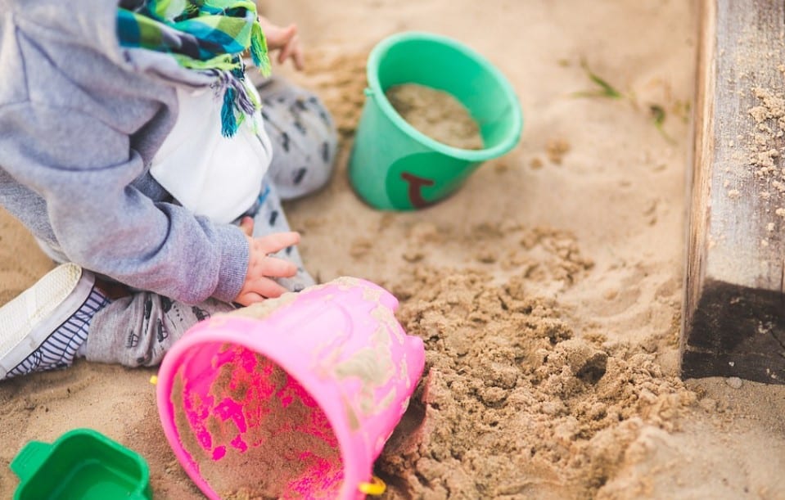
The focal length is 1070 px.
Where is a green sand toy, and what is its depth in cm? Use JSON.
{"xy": [409, 150], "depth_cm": 100.6}
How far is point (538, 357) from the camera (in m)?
0.898
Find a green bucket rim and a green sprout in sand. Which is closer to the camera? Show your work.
Green bucket rim: pixel (418, 134), depth: about 98.4 cm
Green sprout in sand: pixel (600, 83), depth: about 118.1 cm
Depths: 98.4 < 118.1
Answer: green bucket rim
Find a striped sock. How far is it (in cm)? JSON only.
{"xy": [63, 339], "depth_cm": 90.1}
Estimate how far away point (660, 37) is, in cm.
121.5
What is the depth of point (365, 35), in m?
1.225
